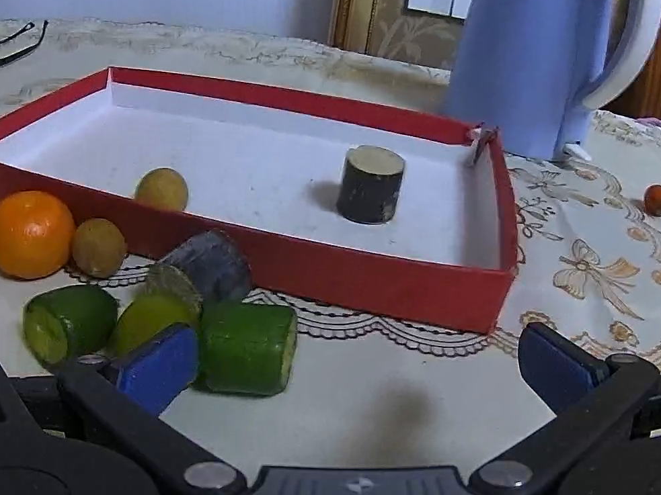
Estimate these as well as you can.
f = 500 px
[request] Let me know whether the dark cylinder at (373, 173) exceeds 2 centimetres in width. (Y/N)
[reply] Y
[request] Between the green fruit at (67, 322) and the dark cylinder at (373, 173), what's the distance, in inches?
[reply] I'd say 6.7 inches.
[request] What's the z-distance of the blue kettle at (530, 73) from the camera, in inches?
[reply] The camera is 15.8 inches from the blue kettle at (530, 73).
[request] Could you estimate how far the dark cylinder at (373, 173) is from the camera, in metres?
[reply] Close to 0.267 metres.
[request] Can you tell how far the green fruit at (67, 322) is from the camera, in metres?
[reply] I'd estimate 0.150 metres.
